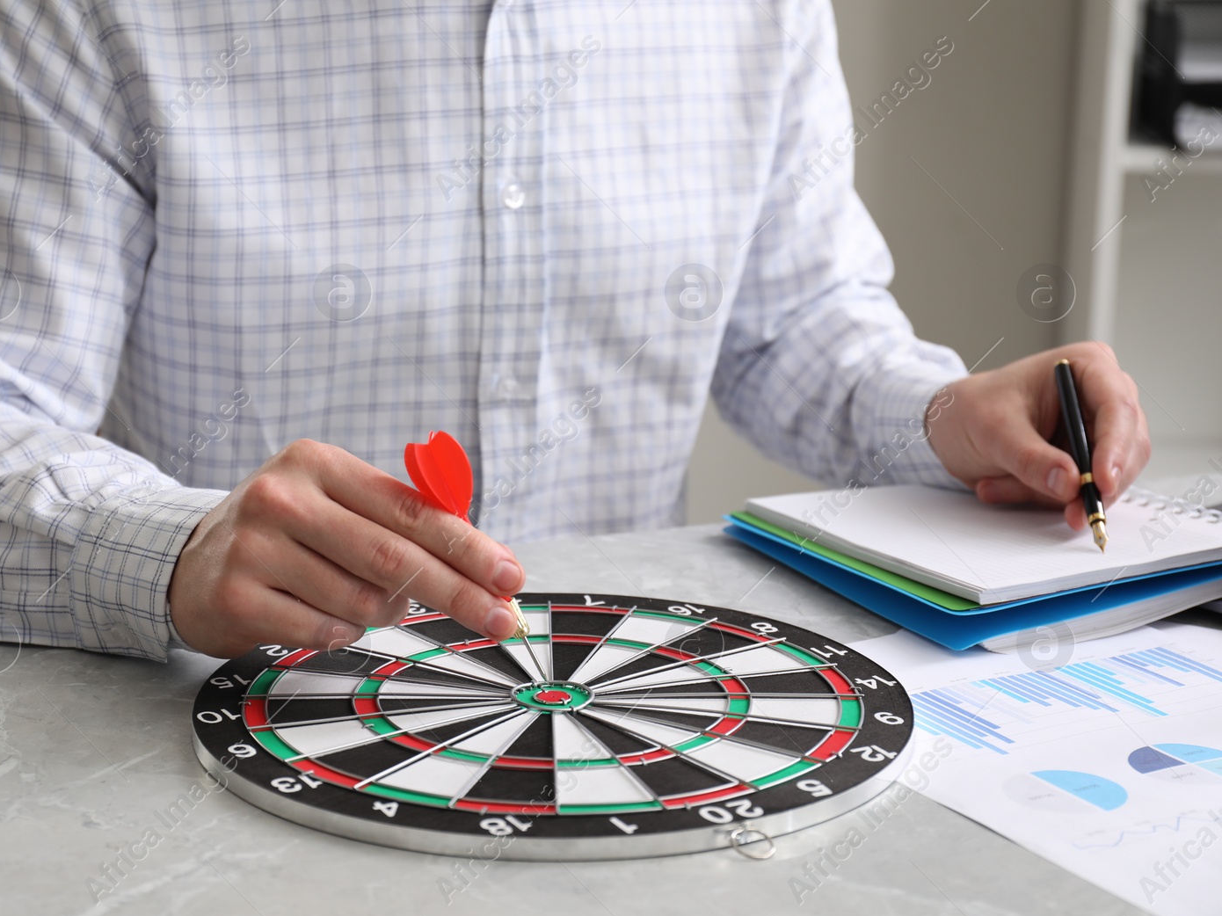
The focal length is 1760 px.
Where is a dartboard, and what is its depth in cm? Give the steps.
Location: (558, 730)
Endpoints: (199, 736), (907, 724)
Size in pixels = sqrt((907 - 199)^2 + (736 - 724)^2) = 708 px
Physical size: about 31.6 cm
Depth = focal length * physical size / size in pixels = 1760 * 31.6 / 708 = 78.6 cm
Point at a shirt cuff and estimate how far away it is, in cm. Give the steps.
Location: (132, 569)
Endpoints: (100, 650), (166, 488)
Size in pixels = sqrt((166 - 100)^2 + (650 - 488)^2) = 175 px
Physical size: about 9.1 cm
Depth = focal length * physical size / size in pixels = 1760 * 9.1 / 175 = 91.5 cm
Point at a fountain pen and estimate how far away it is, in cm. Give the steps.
Location: (1080, 452)
Endpoints: (1060, 360), (1102, 550)
Size in pixels = sqrt((1102 - 1060)^2 + (550 - 360)^2) = 195 px
Physical size: about 11.7 cm
Depth = focal length * physical size / size in pixels = 1760 * 11.7 / 195 = 105.6 cm
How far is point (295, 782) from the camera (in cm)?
74.0
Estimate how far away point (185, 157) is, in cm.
120.6
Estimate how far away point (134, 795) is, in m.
0.756
